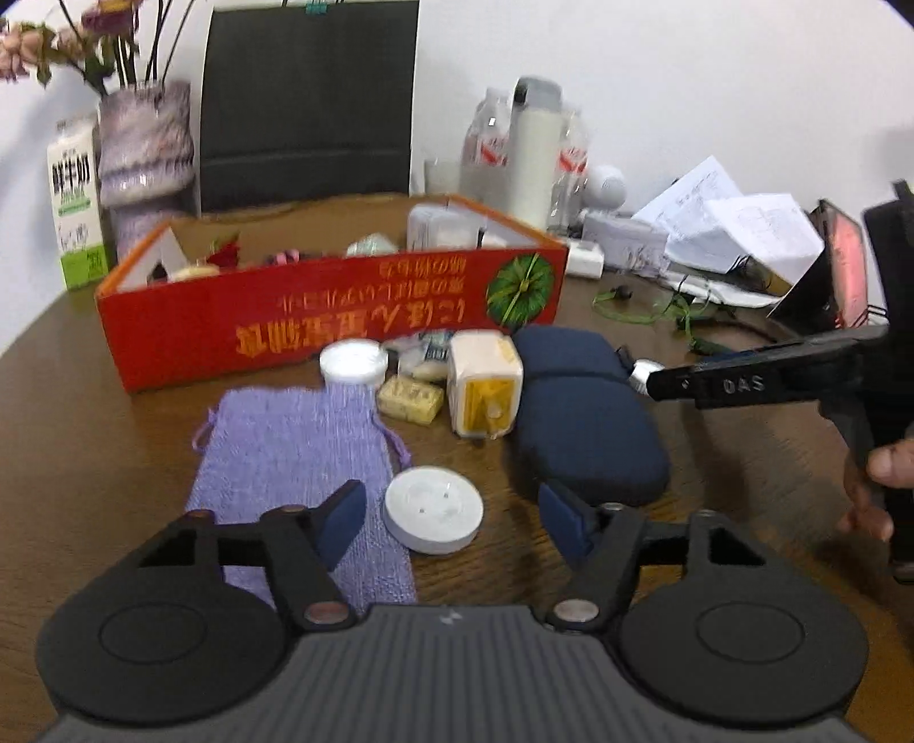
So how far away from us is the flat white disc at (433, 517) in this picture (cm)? Approximately 16.2 centimetres.
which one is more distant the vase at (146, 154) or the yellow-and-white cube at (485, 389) The vase.
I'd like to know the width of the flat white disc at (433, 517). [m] Approximately 0.040 metres.
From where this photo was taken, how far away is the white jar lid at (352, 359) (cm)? Approximately 24.5 centimetres.
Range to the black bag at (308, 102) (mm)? Approximately 390 millimetres.
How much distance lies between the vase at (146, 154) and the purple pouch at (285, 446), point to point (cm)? Approximately 41.9 centimetres.
